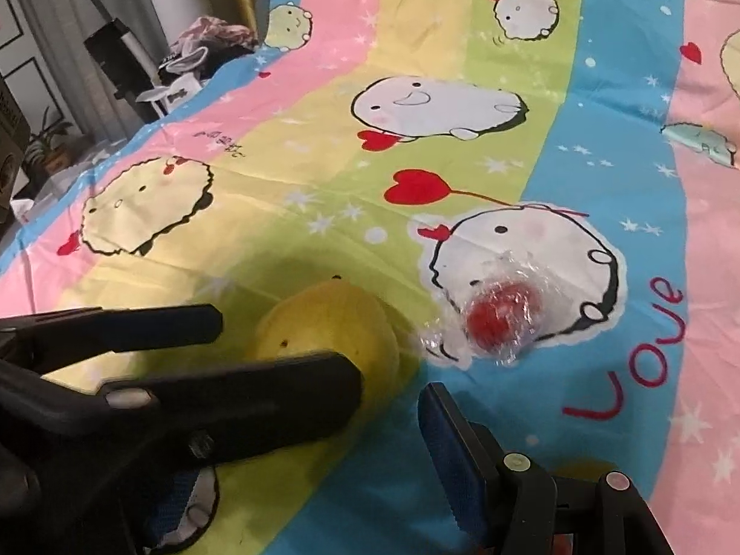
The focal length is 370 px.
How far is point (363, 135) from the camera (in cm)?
28.2
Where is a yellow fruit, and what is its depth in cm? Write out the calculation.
Pixel: (334, 315)
Edge pixels: (272, 308), (400, 361)
Apparent span = sqrt((400 - 272)^2 + (361 - 308)^2) = 139 px
True span ≈ 4.5 cm
Depth = focal length * true span / apparent span = 370 * 4.5 / 139 = 12.0 cm
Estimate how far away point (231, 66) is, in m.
0.443
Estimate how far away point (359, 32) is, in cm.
40.1
